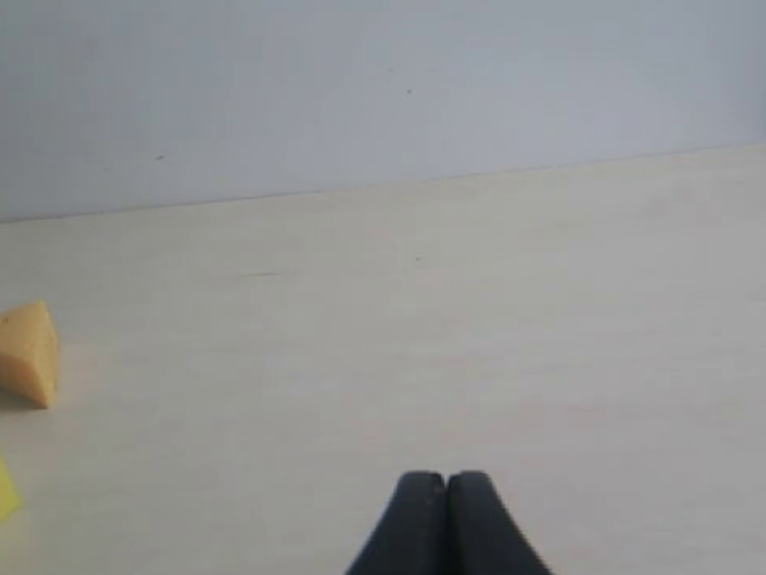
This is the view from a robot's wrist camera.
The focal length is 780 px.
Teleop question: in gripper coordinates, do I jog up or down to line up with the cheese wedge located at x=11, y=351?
down

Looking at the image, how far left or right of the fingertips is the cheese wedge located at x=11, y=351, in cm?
left by 22.2

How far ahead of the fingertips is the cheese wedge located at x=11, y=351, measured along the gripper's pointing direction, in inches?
11.2

